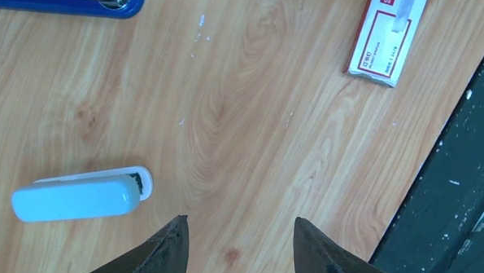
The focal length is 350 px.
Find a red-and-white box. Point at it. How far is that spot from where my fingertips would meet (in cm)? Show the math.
Where the fingertips would meet: pixel (239, 224), depth ≈ 14.9 cm
Red-and-white box: pixel (395, 6), depth ≈ 25.1 cm
Ahead = object depth − fingertip depth = 25.1 − 14.9 = 10.2 cm
Right of the fingertips ≈ 11.2 cm
Down from the fingertips ≈ -14.5 cm
Straight-line distance = √(ahead² + right² + down²) = √(10.2² + 11.2² + (-14.5)²) = 21.0 cm
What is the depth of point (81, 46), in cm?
27.8
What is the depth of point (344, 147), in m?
0.291
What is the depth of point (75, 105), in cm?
29.0
